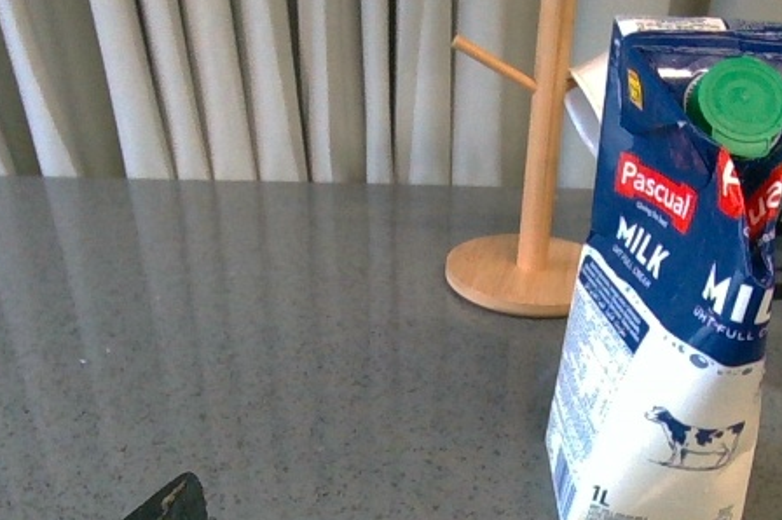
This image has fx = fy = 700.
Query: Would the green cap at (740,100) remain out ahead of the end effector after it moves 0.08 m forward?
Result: yes
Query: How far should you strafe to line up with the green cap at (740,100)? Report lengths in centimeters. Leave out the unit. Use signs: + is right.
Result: +9.1
